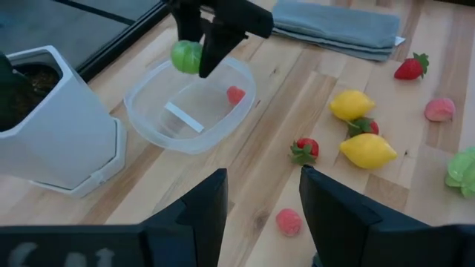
If I poke the produce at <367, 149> on its right side, will it slide toward the centre of the photo?
Answer: yes
Someone faces the lens and wants the strawberry at <413, 69>. Starting from the pink ball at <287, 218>, which way should they reach, their left or right?
Answer: left
With col = 1 - int(2 * x / width), which index would the white pot at <63, 147> get, column 0 or column 1?
Answer: column 1
From the camera's view, which of the two is not the rightmost: the strawberry at <413, 69> or the pink ball?
Answer: the pink ball
To centre the produce, which direction would be productive to pan, left or right?
Answer: right
Which way, right or left, should you tell someone standing in front of the camera and facing it to turn so the white pot at <63, 147> is straight ahead?
Answer: right
